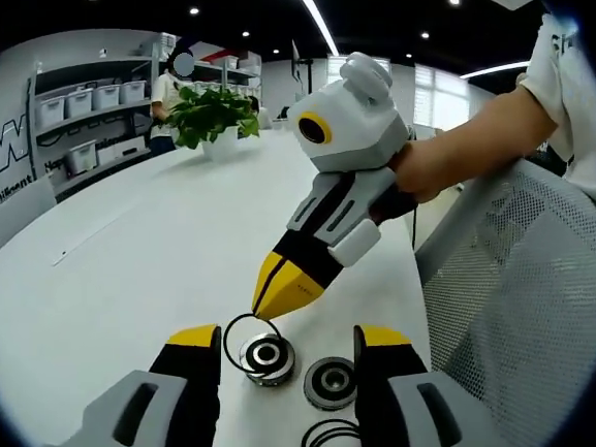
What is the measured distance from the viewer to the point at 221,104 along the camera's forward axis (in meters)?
0.64

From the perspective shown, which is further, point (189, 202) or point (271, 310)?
point (189, 202)

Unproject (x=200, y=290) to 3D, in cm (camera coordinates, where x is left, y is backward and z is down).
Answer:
(10.6, -21.5, 7.3)

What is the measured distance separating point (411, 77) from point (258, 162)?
19.032ft

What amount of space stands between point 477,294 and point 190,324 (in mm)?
291

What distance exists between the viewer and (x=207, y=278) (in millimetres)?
233

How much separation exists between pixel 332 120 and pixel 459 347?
0.23 meters

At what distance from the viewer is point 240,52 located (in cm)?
340.7

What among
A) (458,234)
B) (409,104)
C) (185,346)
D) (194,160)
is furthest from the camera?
(409,104)

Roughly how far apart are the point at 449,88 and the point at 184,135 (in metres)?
6.31

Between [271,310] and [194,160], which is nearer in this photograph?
[271,310]

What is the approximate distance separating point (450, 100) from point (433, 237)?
6.25 metres

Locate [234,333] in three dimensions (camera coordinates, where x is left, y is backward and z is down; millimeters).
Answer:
(56, -172, 99)

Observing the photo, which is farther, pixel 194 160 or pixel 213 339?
pixel 194 160

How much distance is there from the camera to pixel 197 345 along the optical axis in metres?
0.08

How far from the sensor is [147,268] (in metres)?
0.24

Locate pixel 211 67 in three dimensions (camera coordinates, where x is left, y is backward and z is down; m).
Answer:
(1.297, -2.483, -2.356)

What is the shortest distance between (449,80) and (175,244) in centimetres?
662.8

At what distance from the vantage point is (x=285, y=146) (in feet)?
3.33

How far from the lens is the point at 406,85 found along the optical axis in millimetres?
4275

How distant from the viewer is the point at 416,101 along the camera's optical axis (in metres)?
4.36

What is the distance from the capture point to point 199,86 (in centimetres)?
237.8

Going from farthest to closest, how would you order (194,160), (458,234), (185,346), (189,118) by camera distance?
(194,160)
(189,118)
(458,234)
(185,346)
